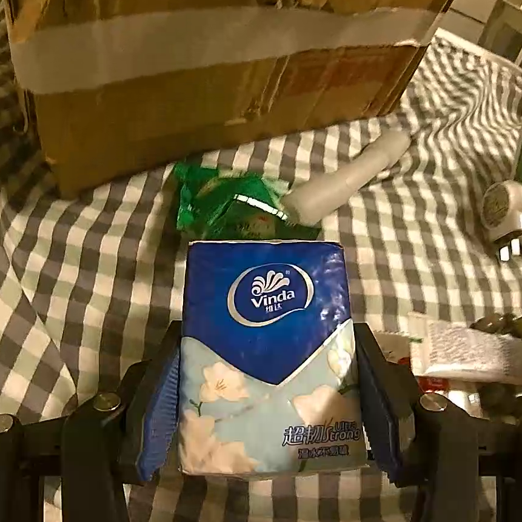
What gripper opening do I need for the blue packet?
5cm

I need to know which of the green sachet and the cardboard box at (183, 14) is farther from the camera.
the green sachet

So how far away from us is the white tube at (321, 194) in this picture?
20cm

